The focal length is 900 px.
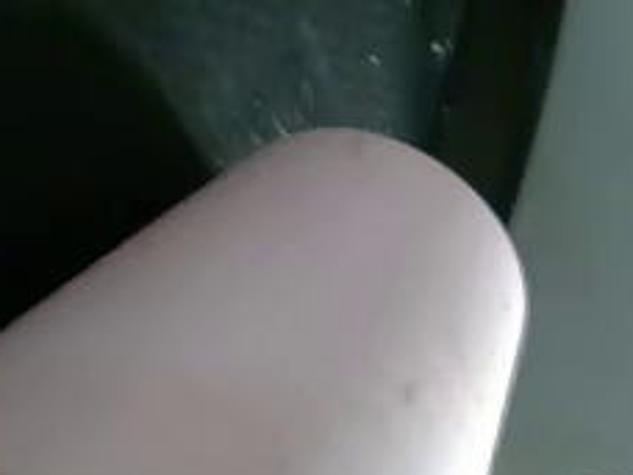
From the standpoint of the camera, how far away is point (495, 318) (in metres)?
0.134

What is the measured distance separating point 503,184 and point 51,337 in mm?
154

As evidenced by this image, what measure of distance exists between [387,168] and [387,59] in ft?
0.252

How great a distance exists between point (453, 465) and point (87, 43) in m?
0.085

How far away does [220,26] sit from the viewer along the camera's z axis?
0.166 metres

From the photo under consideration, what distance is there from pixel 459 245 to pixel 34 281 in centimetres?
6.5

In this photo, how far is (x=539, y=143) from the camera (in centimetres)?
26.5

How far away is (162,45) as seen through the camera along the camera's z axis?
6.10 inches

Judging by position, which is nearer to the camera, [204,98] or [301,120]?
[204,98]

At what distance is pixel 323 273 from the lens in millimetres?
115

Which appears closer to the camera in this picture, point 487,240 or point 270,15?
point 487,240

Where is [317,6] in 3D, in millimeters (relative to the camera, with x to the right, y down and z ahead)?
(1, -47, 186)

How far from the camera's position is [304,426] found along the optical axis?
0.097 m

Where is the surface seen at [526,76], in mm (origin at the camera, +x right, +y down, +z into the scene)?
(56, -43, 235)

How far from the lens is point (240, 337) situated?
0.337 feet

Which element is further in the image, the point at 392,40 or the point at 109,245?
the point at 392,40

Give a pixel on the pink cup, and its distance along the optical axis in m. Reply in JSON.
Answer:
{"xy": [245, 387], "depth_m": 0.097}

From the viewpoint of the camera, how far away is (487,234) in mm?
141
